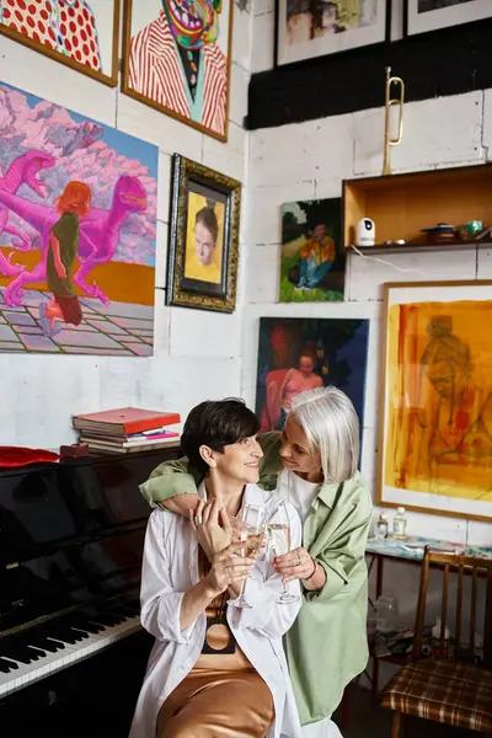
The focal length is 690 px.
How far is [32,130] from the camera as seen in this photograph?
8.83ft

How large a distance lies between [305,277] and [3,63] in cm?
189

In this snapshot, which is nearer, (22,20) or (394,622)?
(22,20)

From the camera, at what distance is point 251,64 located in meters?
4.10

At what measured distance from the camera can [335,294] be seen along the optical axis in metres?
3.76

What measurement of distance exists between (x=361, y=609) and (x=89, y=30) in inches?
101

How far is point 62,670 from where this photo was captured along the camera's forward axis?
213 cm

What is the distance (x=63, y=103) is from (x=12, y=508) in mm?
1679

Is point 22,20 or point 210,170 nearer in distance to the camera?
point 22,20

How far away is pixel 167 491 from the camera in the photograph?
210cm

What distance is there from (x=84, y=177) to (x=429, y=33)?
75.4 inches

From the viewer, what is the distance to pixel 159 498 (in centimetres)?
212

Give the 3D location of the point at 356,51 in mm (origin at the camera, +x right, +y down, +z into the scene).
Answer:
(591, -1707, 3688)

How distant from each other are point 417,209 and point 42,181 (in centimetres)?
187

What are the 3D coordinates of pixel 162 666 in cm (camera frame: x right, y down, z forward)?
(-24, 87, 201)

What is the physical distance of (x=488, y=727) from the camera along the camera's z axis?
2430 mm

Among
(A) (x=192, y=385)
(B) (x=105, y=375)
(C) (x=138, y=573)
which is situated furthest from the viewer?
(A) (x=192, y=385)

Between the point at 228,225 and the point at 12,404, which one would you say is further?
the point at 228,225

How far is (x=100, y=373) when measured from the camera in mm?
3084

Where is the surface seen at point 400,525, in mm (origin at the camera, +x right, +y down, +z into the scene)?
(777, 789, 3455)

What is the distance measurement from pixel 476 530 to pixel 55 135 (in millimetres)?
2616

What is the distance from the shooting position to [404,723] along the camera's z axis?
10.5 feet

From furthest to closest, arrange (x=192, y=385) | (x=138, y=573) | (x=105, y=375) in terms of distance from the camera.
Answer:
(x=192, y=385) > (x=105, y=375) > (x=138, y=573)
